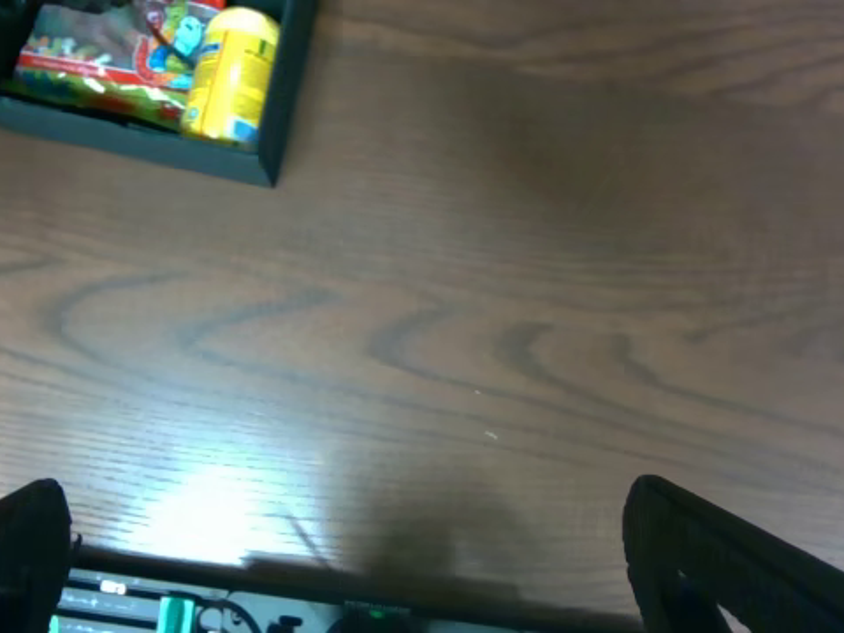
The gap between the jaw tips and the box at <74, 129> is about 37 cm.
